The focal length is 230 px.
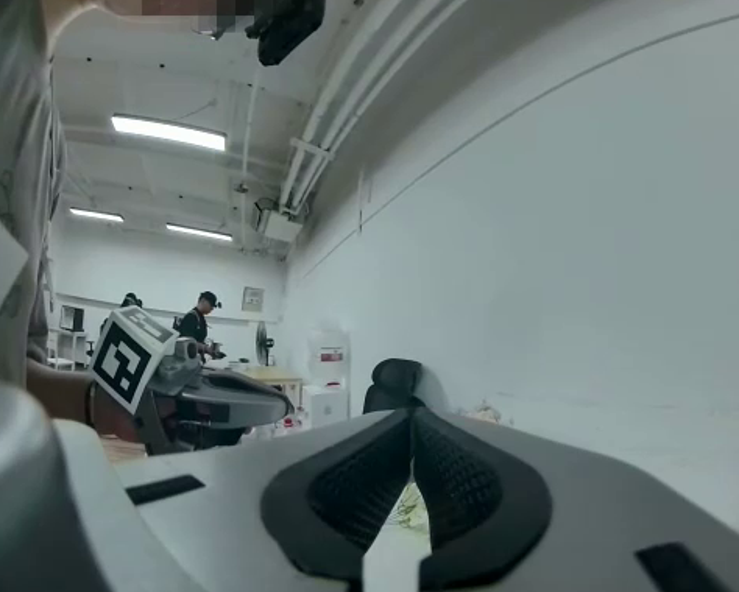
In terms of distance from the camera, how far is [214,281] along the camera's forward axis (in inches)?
187.84

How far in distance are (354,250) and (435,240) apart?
0.99 m

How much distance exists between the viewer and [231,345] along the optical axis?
482.5 cm

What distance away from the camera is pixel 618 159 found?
37.0cm

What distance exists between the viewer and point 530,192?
63.4cm

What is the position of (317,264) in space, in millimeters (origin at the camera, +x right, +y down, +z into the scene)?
(-661, -399, 2980)

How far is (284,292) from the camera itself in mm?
5210

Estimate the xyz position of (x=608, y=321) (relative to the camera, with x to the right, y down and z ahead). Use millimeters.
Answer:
(591, 68, 403)

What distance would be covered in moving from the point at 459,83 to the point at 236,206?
4.10m

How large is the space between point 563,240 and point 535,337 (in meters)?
0.31

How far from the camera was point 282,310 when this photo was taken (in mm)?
5125

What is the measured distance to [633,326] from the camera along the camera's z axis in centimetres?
34.5

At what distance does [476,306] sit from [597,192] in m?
0.55

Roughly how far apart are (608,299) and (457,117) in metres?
1.14

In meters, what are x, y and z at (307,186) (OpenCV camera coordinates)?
(-0.687, -1.168, 2.420)

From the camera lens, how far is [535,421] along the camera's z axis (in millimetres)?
541

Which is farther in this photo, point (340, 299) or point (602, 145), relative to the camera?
point (340, 299)

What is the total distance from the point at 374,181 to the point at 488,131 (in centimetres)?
109.0

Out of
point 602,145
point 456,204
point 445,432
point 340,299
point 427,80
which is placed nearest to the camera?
point 445,432

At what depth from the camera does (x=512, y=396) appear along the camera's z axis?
24.73 inches

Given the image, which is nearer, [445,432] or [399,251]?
[445,432]

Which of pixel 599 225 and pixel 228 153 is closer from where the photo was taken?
pixel 599 225

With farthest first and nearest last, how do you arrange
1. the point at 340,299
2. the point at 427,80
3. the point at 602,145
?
1. the point at 340,299
2. the point at 427,80
3. the point at 602,145
